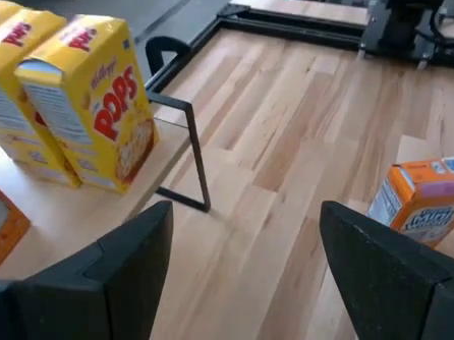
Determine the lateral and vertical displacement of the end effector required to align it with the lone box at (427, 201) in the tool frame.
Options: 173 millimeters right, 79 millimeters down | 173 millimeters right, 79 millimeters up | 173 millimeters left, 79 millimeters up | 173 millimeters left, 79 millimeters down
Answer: 173 millimeters right, 79 millimeters down
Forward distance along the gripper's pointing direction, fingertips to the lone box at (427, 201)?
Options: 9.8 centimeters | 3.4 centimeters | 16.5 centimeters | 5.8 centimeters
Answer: 16.5 centimeters
